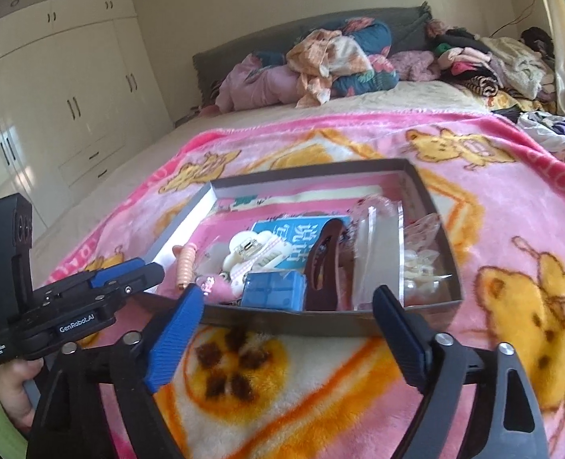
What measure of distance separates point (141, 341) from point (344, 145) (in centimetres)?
47.5

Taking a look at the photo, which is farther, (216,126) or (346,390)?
(216,126)

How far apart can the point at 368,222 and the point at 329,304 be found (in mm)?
77

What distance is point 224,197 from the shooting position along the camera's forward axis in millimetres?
391

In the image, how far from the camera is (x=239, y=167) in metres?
0.502

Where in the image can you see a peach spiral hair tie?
(186, 267)

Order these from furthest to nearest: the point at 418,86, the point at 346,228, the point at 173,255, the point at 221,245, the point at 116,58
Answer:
the point at 116,58
the point at 418,86
the point at 173,255
the point at 221,245
the point at 346,228

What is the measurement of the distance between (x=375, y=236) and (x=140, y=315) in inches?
10.01

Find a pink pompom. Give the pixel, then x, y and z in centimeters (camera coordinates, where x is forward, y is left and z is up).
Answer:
[216,287], at (20.0, 5.6, -4.9)

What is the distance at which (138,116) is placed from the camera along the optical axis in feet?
7.168

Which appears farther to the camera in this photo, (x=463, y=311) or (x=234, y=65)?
(x=234, y=65)

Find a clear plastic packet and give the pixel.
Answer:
(380, 257)

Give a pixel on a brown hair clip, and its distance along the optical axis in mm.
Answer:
(326, 265), 188 mm

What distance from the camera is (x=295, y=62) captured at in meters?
1.020

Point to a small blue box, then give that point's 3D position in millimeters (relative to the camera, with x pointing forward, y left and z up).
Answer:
(274, 291), at (166, 6, -43)

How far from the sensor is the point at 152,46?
2000 millimetres

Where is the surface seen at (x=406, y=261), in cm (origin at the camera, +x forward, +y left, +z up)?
(16.0, -8.9, -2.3)

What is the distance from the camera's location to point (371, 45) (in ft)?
3.068

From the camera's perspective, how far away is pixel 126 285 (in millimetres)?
154

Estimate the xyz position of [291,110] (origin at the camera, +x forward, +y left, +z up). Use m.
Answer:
(0.983, -0.036, 0.519)

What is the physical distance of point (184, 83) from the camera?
7.401 feet

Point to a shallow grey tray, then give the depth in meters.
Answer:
[298, 327], 0.166 meters

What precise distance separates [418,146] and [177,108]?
2.908 metres
